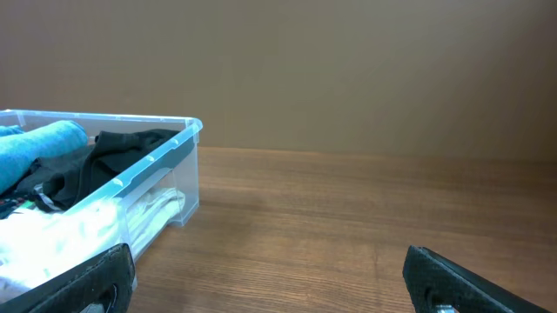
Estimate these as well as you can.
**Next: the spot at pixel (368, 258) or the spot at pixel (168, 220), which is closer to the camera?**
The spot at pixel (368, 258)

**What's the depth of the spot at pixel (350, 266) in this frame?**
13.2 inches

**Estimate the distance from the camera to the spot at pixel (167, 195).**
14.9 inches

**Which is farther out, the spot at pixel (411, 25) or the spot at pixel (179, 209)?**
The spot at pixel (411, 25)

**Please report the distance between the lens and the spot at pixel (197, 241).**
14.9 inches

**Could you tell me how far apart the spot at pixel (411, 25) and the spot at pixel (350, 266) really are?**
16.9 inches

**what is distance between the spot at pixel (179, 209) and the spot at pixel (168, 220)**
0.9 inches

